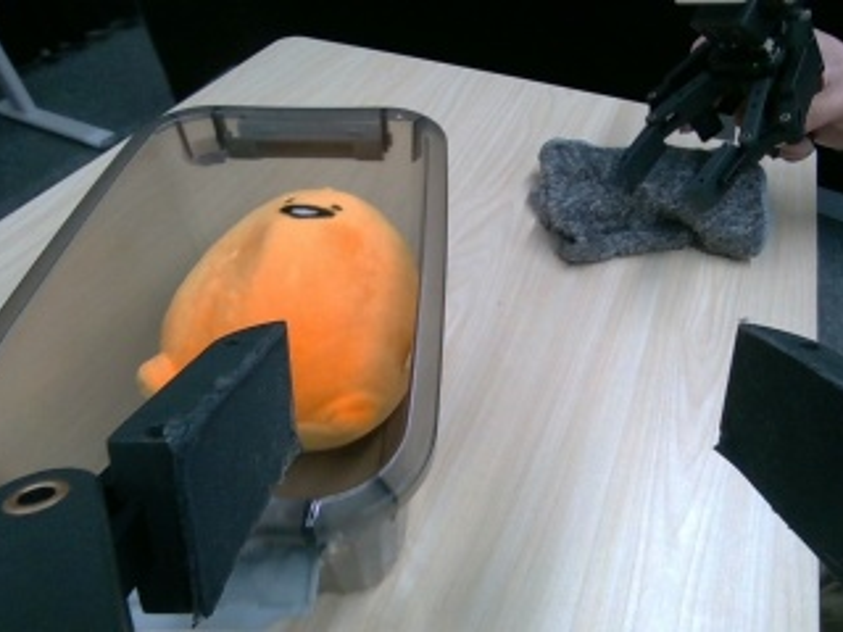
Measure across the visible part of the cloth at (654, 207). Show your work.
True span: about 17.7 cm
Edge pixels: (528, 198), (767, 216)
Span in the image = sqrt((767 - 528)^2 + (216 - 198)^2) = 240 px
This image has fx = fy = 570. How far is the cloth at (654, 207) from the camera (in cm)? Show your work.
Distance = focal length * true span / span in the image = 570 * 17.7 / 240 = 42.0 cm
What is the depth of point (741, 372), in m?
0.095
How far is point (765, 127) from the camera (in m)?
0.342
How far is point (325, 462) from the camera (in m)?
0.312
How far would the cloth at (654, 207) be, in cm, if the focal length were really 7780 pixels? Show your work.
Distance = focal length * true span / span in the image = 7780 * 17.7 / 240 = 573.8 cm
